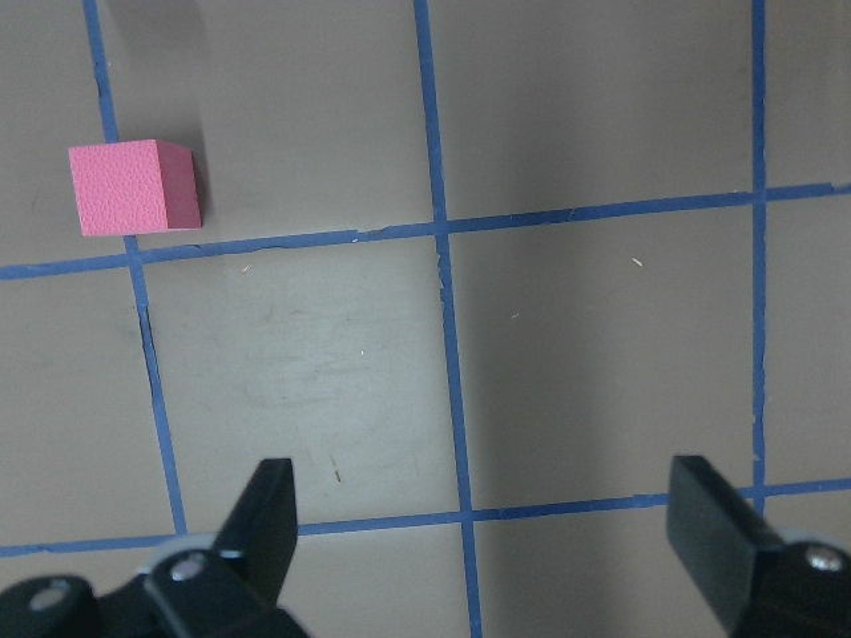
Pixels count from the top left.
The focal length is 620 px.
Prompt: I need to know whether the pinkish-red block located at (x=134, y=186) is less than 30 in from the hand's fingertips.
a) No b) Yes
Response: b

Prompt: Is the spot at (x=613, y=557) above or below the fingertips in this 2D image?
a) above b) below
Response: b

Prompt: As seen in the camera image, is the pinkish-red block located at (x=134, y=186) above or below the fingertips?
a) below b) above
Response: b

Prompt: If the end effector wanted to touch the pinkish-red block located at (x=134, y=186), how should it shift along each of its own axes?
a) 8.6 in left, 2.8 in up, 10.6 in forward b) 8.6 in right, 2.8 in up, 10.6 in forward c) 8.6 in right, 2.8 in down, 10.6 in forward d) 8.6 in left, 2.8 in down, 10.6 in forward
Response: a

